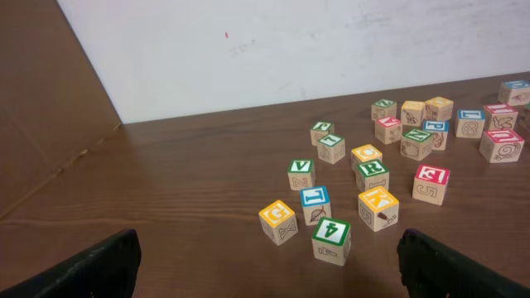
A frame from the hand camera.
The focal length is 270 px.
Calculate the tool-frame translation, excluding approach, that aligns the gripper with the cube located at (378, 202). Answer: right: 4.5in and down: 3.9in
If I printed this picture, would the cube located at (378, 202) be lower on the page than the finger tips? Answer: no
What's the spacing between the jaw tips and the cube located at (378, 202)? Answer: 8.5in
